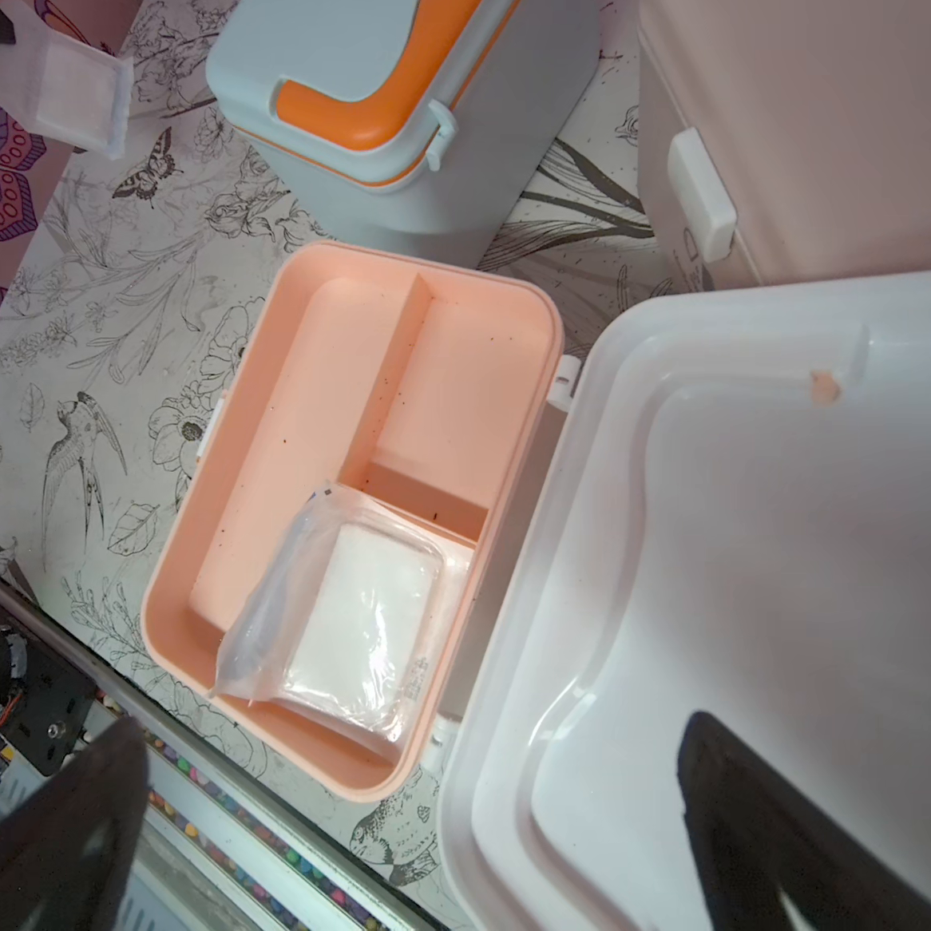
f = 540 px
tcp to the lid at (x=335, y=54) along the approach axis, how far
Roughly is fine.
11 inches
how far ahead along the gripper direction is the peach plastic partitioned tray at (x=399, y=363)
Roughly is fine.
8 inches
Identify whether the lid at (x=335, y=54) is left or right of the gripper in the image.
left
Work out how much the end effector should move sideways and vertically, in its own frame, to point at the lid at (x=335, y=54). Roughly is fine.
left: 2 inches, up: 5 inches
